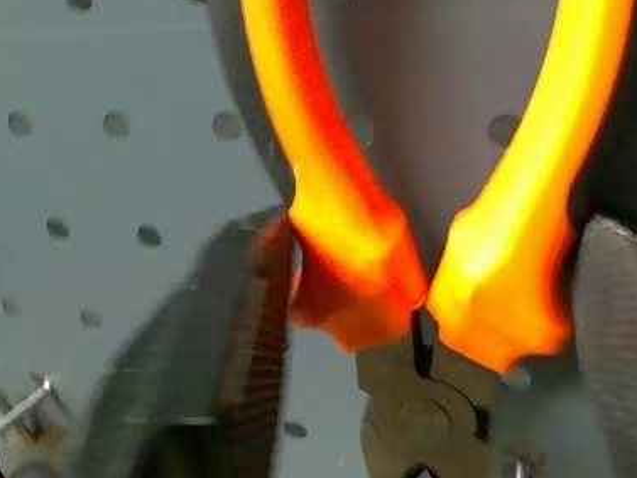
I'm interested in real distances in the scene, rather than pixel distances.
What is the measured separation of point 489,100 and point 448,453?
0.195 ft

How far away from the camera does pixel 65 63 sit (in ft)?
0.389

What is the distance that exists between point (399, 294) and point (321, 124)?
2.6cm

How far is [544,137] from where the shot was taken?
0.255ft

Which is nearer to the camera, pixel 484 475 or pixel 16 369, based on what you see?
pixel 484 475

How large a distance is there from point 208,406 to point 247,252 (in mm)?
21

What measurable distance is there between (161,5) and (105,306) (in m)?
0.072

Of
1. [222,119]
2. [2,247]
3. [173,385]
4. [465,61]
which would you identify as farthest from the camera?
[2,247]

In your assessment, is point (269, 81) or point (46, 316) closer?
point (269, 81)

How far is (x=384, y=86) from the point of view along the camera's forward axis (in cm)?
9.6

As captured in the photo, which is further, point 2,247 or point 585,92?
point 2,247

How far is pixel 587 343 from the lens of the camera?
0.284ft

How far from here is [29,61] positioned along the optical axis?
0.121 meters

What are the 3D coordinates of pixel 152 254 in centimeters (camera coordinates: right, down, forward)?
(-3.3, 0.3, 13.6)

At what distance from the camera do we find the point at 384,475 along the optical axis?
0.121 m

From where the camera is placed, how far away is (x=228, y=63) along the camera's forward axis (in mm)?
86

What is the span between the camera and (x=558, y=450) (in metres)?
0.124

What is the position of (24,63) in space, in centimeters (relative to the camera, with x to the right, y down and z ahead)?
(-5.3, -3.2, 12.2)

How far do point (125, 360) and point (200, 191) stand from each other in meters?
0.056

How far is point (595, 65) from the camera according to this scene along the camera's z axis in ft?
0.241

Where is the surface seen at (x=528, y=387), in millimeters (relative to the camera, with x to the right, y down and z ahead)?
(37, 26, 119)

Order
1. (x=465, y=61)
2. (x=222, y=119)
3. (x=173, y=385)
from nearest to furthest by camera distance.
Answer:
1. (x=173, y=385)
2. (x=465, y=61)
3. (x=222, y=119)
